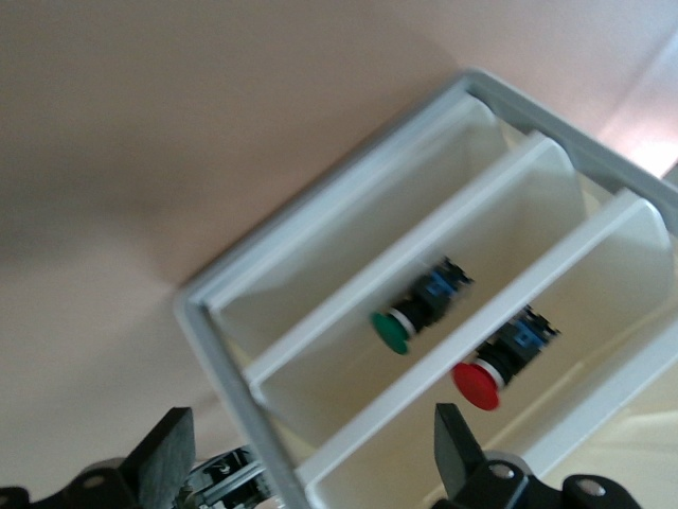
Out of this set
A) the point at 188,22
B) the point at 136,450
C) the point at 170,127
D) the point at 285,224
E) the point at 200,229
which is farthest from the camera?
the point at 285,224

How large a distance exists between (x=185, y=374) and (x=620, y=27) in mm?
544

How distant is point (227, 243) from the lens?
11.70 inches

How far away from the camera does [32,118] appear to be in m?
0.169

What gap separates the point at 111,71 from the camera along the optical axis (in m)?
0.174

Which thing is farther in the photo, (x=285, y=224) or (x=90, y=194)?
(x=285, y=224)

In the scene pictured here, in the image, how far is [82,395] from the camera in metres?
0.324

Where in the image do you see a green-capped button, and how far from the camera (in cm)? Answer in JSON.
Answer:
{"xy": [394, 328], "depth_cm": 30.3}

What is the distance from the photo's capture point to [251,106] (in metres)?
0.227

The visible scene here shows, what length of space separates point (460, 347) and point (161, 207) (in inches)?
7.45

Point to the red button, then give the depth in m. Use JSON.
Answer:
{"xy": [480, 382], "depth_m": 0.269}

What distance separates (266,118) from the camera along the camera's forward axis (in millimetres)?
238

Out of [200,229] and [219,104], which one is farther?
[200,229]

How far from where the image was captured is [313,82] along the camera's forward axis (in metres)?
0.239

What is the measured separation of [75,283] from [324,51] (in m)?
0.199

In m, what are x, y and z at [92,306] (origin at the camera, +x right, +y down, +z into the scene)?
(-0.162, 0.031, 0.264)

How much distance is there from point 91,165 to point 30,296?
0.092m

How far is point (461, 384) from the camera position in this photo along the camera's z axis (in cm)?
28.3

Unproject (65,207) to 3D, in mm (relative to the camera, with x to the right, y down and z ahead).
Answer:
(-140, -26, 205)
